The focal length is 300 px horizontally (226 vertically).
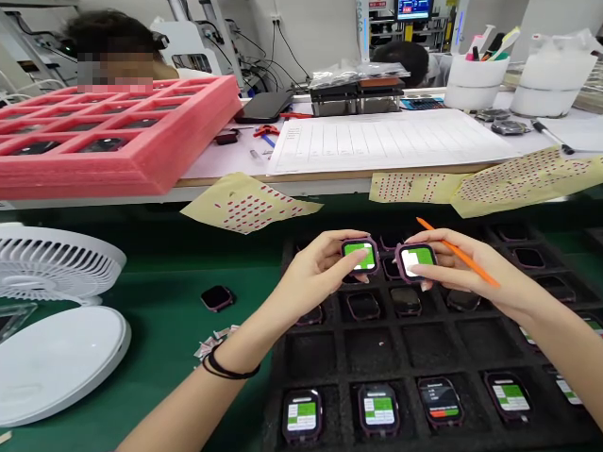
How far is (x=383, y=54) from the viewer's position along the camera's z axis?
812mm

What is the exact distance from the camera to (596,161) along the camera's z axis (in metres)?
0.300

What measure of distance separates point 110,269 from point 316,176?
0.318 metres

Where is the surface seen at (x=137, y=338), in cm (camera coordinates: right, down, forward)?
(-22.3, 20.3, 48.5)

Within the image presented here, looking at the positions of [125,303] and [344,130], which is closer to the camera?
[344,130]

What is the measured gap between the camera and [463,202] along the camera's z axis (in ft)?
1.253

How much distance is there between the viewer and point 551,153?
30.0cm

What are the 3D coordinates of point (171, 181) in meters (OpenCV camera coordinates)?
(-0.151, -0.071, 0.371)

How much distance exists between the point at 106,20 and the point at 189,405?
1158mm

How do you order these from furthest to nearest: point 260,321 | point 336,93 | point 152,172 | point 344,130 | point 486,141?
point 336,93 > point 344,130 > point 486,141 > point 152,172 > point 260,321

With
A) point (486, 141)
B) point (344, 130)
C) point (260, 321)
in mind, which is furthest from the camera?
point (344, 130)

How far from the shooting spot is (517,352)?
35.2 centimetres

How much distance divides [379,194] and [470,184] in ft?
0.378

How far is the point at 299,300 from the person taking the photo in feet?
0.908

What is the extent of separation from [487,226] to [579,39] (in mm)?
372

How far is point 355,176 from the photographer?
13.91 inches

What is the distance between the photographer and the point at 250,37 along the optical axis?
258.0 cm

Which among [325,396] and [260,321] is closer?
[260,321]

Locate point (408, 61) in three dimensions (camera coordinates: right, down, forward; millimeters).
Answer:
(316, -649, 785)

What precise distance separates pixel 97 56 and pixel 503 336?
1388 mm

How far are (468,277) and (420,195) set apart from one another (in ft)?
0.544

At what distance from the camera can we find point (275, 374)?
37.1 centimetres
